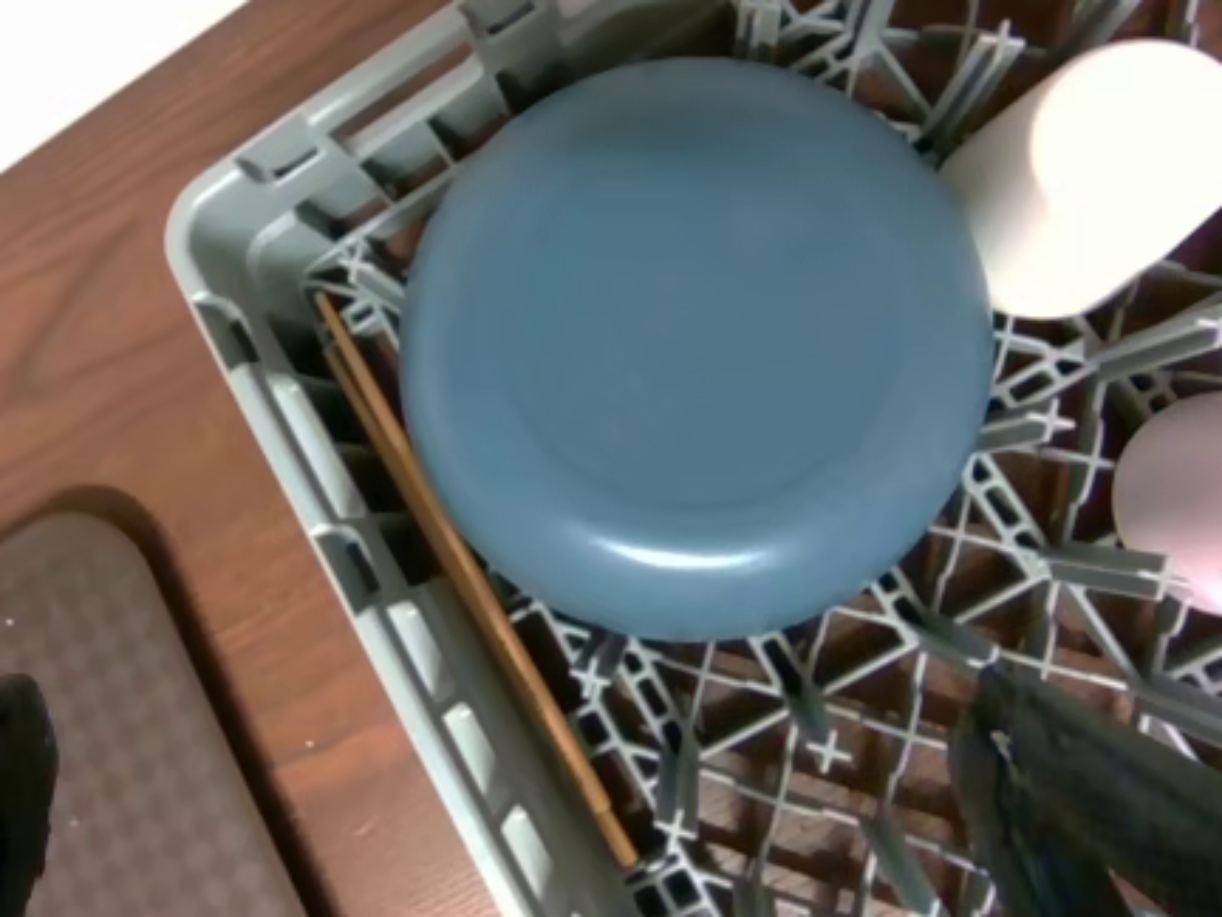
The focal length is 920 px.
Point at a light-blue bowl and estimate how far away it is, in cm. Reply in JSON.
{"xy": [702, 343], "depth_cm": 27.1}
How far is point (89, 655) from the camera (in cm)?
42.6
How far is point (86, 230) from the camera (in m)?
0.454
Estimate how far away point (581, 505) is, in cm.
27.7
